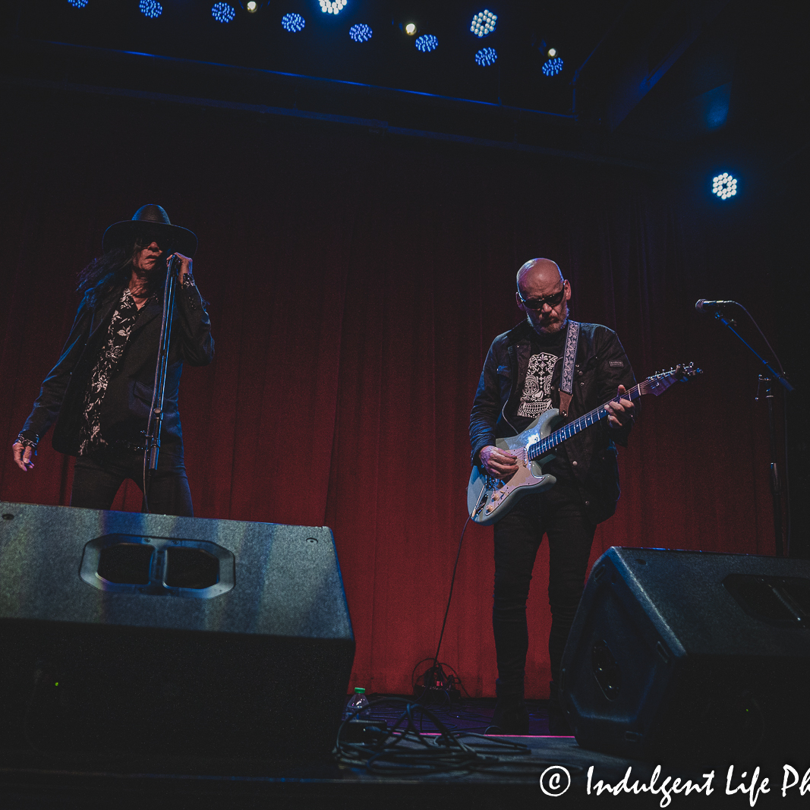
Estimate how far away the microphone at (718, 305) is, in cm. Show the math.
Opposite edges: (697, 310), (737, 302)
Real size parallel to the image plane ≈ 18.6 cm
Size in the image = sqrt((737 - 697)^2 + (310 - 302)^2) = 41 px
Focal length ≈ 740 px
Depth = focal length * real size / size in the image = 740 * 18.6 / 41 = 335.7 cm
